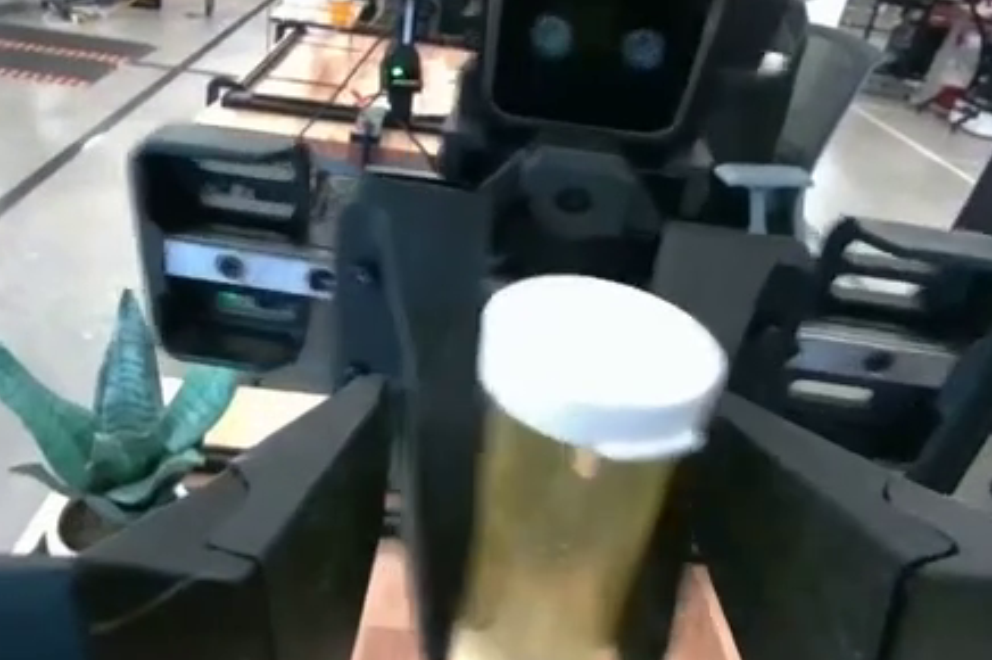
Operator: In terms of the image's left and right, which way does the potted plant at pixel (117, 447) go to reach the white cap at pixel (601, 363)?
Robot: right
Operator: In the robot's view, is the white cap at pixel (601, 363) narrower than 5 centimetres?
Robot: Yep.
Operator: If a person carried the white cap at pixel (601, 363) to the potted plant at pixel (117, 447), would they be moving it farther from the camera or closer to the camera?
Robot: farther
